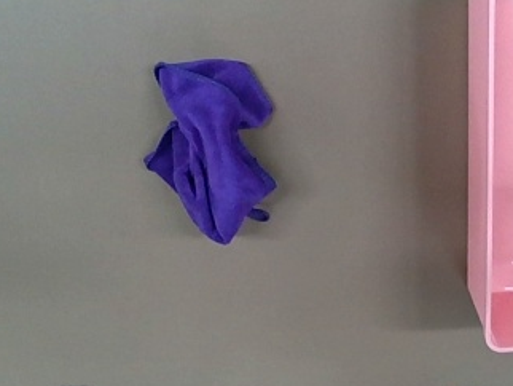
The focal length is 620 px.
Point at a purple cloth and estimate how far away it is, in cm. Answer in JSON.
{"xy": [215, 98], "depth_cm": 53.1}
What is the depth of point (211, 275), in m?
0.621
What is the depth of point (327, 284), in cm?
62.5
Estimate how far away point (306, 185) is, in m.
0.601
